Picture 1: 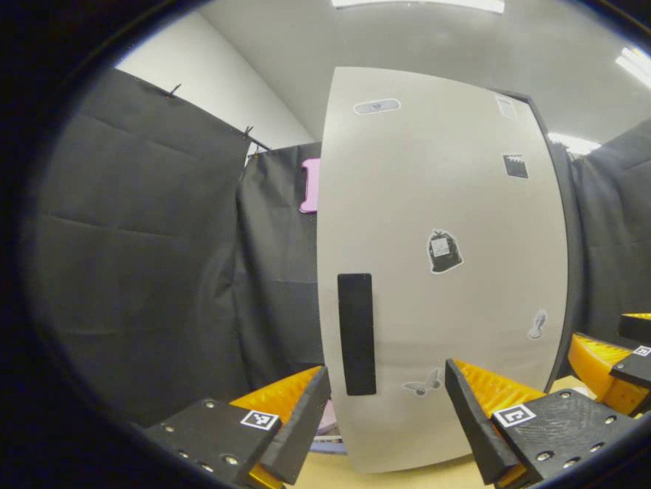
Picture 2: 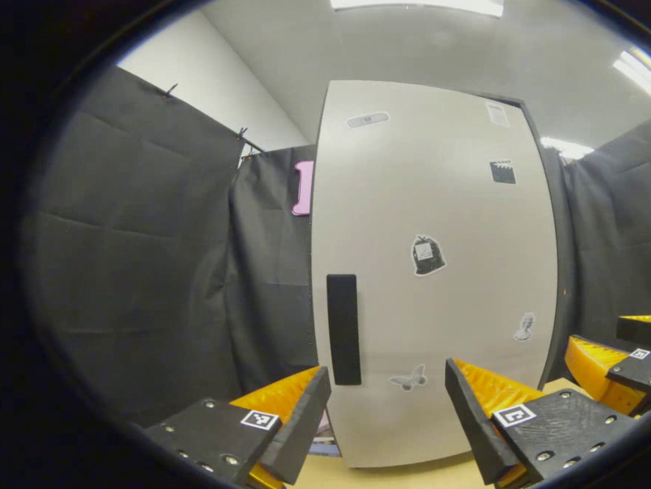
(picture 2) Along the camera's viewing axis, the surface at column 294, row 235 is 1.10 metres out.
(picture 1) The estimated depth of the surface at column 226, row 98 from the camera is 1.35 metres.
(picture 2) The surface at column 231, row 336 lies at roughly 1.02 metres from the camera.
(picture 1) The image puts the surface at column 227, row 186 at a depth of 1.13 metres.
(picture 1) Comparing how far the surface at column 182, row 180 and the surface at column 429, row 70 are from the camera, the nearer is the surface at column 182, row 180.
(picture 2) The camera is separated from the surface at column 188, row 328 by 0.84 metres.
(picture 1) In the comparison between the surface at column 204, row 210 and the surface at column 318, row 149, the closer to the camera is the surface at column 204, row 210.
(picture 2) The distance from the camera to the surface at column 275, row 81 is 1.77 metres.
